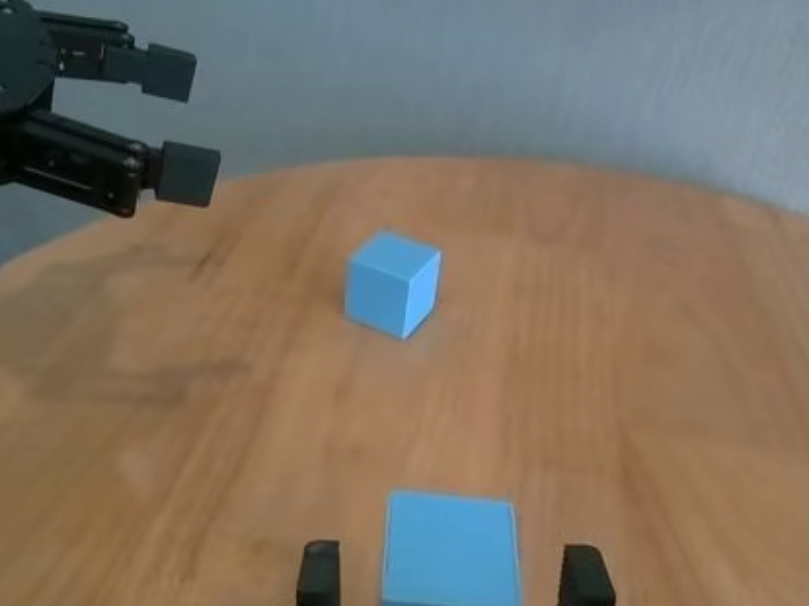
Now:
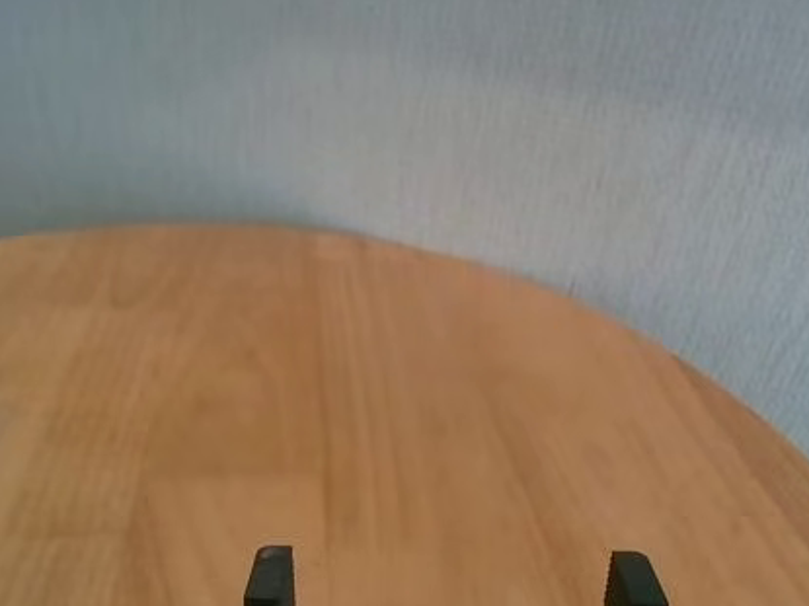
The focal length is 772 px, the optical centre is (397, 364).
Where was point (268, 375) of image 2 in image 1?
[717, 338]
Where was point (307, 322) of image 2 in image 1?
[741, 289]
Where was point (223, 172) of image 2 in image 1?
[621, 117]
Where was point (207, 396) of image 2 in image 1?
[661, 350]
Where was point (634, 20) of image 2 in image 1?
out of view
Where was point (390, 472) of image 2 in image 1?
out of view
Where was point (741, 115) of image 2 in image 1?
out of view
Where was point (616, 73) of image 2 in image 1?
out of view
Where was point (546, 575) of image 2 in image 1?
out of view
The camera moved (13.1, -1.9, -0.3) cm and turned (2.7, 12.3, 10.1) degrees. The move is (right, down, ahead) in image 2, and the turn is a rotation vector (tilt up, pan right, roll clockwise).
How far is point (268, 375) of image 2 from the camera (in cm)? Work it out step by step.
Match in image 1: (717, 338)
Lens distortion: small
With the camera's turn undone = (717, 338) rotated by (-2.7, -12.3, -10.1) degrees = (531, 337)
Parallax in x = 531 - 268 = 263 px
Pixels from centre = 531 - 397 = 134 px
Depth = (focal length * move right - pixels from centre * move ahead) / parallax = (772 * 13.1 - 134 * (-0.3)) / 263 = (10113.2 - (-40.2)) / 263 = 10153.4 / 263 = 38.6 cm
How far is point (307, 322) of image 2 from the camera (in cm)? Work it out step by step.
Match in image 1: (741, 289)
Lens distortion: small
With the camera's turn undone = (741, 289) rotated by (-2.7, -12.3, -10.1) degrees = (543, 288)
Parallax in x = 543 - 307 = 236 px
Pixels from centre = 543 - 397 = 146 px
Depth = (focal length * move right - pixels from centre * move ahead) / parallax = (772 * 13.1 - 146 * (-0.3)) / 236 = (10113.2 - (-43.8)) / 236 = 10157 / 236 = 43.0 cm
